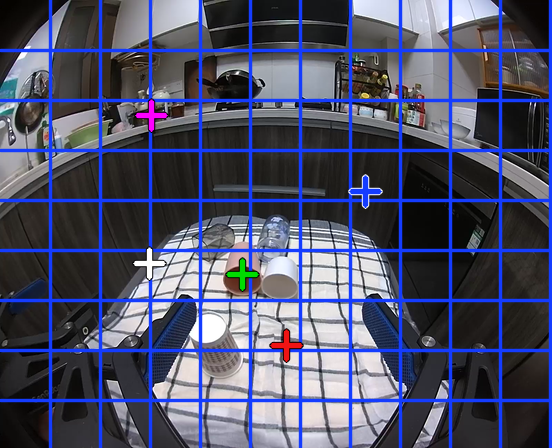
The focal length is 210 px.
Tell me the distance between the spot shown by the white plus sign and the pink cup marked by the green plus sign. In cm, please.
Around 97.6 cm.
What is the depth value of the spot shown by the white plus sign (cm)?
Roughly 109.7 cm.
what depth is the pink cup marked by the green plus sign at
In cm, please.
Estimated at 42.6 cm.
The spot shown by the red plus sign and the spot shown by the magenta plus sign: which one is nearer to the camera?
The nearer one is the spot shown by the red plus sign.
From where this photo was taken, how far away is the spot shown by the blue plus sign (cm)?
It's roughly 101.3 cm from the lens.
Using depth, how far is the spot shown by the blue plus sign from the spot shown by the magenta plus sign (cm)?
About 159.0 cm, straight-line.
